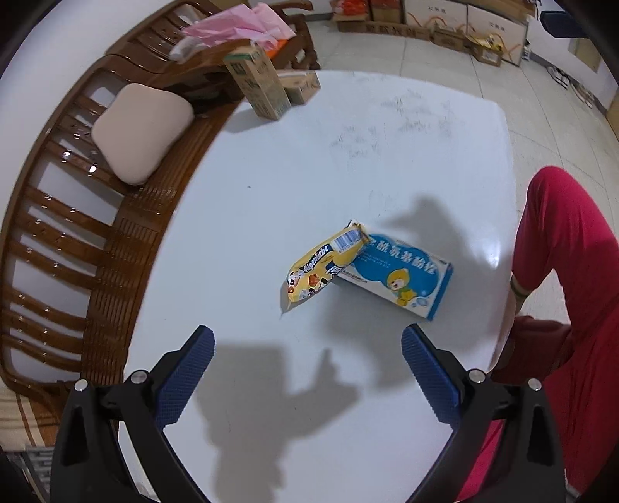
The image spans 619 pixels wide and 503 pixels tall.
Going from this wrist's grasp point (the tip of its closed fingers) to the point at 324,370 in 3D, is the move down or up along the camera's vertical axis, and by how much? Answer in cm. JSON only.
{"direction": "down", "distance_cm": 7.8}

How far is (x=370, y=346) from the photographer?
22.0cm

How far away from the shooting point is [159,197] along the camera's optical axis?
0.725 metres

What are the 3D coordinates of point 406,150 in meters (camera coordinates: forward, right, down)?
(0.261, 0.125, -0.139)

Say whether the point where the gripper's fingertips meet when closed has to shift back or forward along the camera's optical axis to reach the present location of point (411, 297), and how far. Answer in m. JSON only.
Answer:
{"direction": "forward", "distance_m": 0.069}

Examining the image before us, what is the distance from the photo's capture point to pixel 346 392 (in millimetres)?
213

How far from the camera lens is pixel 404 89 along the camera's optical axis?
0.941ft

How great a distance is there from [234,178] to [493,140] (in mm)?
392

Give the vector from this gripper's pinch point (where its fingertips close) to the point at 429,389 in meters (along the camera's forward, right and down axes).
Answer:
(-0.056, 0.048, 0.016)

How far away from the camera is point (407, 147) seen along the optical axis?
0.857ft

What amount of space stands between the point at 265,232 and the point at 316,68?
53.62 inches

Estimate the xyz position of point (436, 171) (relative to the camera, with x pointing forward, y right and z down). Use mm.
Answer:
(244, 156, -108)

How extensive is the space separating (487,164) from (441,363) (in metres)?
0.291

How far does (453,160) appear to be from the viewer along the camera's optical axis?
240 mm

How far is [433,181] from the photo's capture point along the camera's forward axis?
0.242m

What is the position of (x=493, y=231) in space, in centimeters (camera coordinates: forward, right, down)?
(20.9, 21.3, -3.3)

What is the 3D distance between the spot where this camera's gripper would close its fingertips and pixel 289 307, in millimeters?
124

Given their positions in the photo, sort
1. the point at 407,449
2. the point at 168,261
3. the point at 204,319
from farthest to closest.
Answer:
the point at 168,261 → the point at 204,319 → the point at 407,449

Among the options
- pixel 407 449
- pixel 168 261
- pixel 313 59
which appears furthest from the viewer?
pixel 313 59

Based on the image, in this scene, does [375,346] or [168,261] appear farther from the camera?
[168,261]

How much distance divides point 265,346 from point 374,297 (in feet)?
0.423

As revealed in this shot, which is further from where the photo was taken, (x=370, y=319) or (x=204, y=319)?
(x=204, y=319)

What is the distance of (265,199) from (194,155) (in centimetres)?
63.0

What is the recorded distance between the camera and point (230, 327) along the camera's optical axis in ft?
0.872

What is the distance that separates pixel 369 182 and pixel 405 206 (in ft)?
0.169

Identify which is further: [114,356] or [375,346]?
[114,356]

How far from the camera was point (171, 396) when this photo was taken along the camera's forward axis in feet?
0.213
